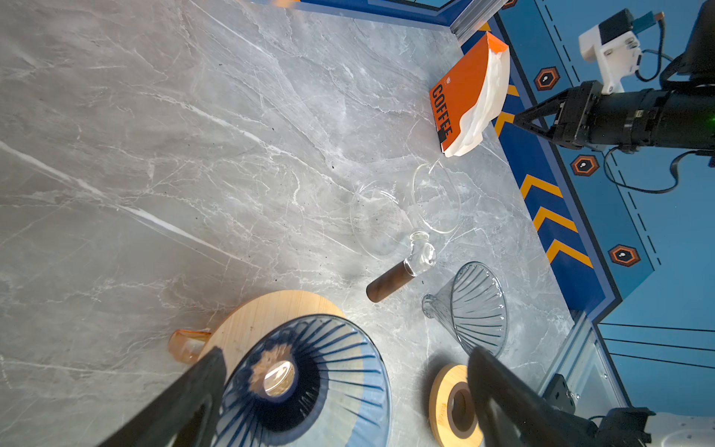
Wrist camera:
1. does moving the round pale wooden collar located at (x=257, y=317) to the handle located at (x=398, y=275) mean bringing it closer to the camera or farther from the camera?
farther
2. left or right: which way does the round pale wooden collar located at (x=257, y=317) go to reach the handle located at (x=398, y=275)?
right
